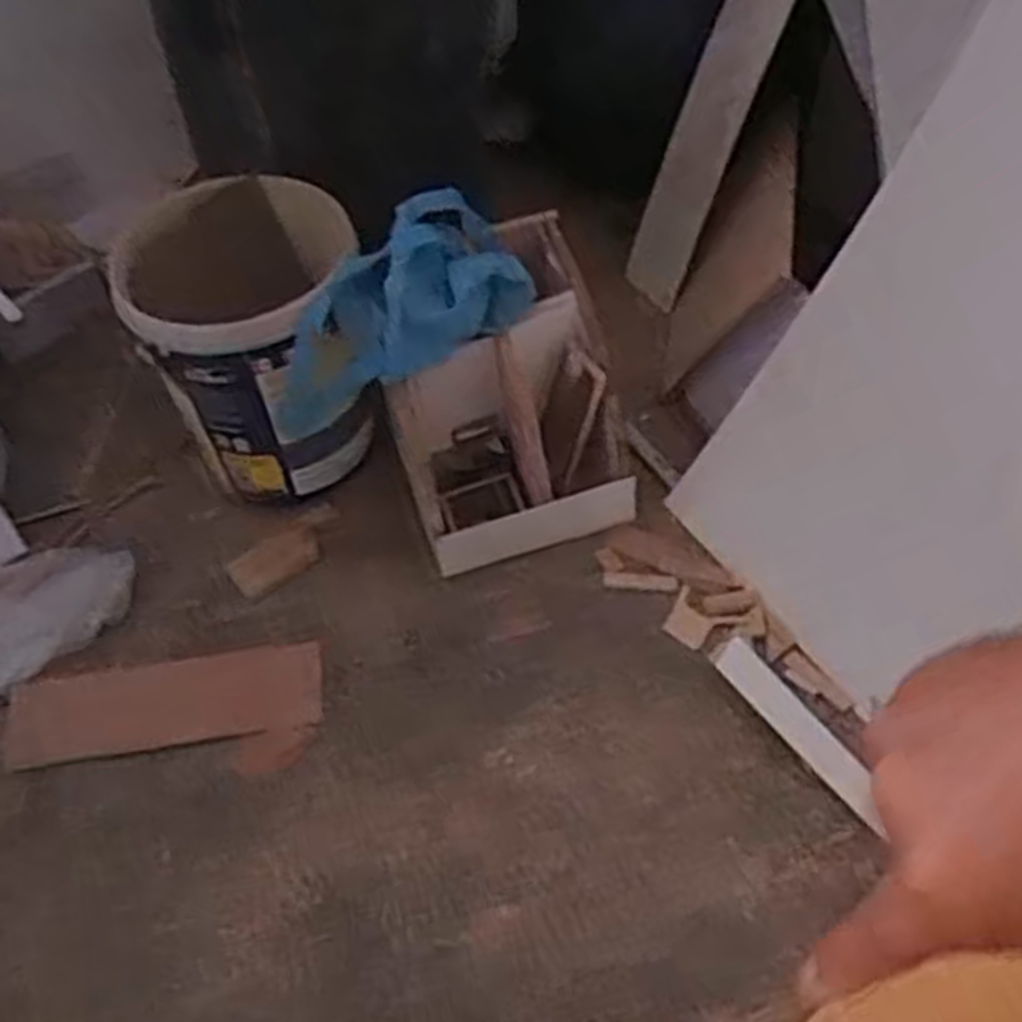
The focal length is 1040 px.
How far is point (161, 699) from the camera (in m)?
1.33
